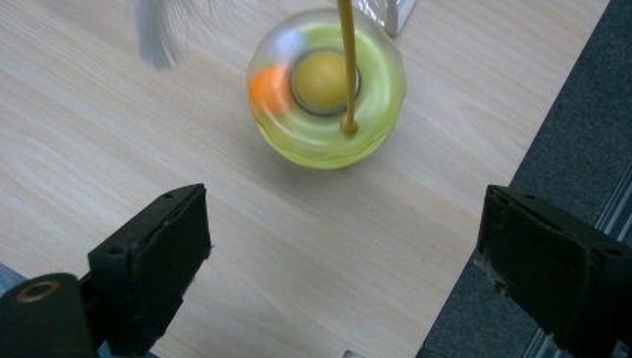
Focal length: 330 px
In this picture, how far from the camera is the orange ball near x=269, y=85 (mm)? Looks like 175 millimeters.
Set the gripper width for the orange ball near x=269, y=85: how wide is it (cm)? 2.3 centimeters or so.
